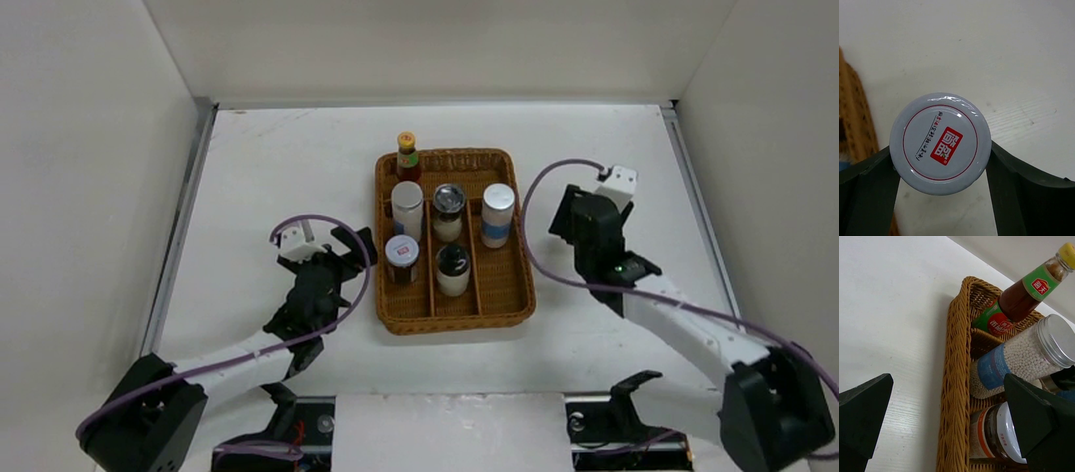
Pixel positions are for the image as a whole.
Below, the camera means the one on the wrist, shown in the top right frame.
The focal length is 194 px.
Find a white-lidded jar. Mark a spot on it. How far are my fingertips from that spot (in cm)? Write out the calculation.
Where the fingertips would meet: at (943, 144), depth ≈ 14.9 cm
White-lidded jar: at (939, 140), depth ≈ 11.0 cm
Ahead = object depth - fingertip depth = 11.0 - 14.9 = -3.9 cm
Right of the fingertips ≈ -0.1 cm
Down from the fingertips ≈ -0.8 cm
Straight-line distance = √(ahead² + right² + down²) = √((-3.9)² + (-0.1)² + (-0.8)²) = 4.0 cm
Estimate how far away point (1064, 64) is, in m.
0.29
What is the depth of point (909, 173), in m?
0.11
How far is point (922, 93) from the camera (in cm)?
30.0
